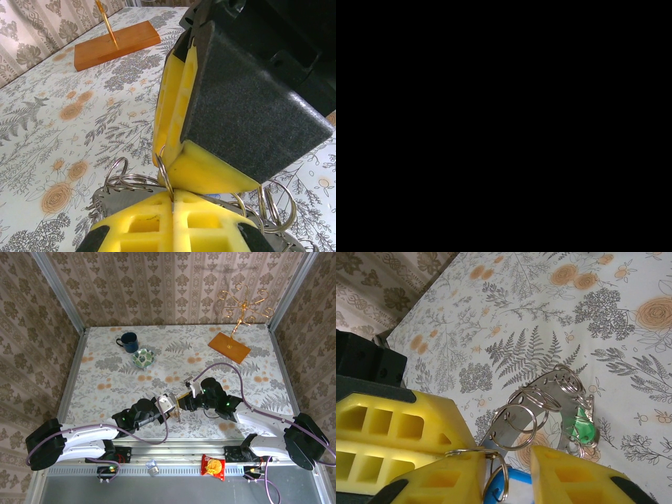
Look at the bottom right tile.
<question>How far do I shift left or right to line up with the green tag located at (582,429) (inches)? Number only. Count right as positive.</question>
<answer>2.8</answer>
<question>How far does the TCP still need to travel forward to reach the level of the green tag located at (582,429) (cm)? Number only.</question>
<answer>8.2</answer>
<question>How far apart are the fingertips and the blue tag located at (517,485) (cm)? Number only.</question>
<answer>14.2</answer>
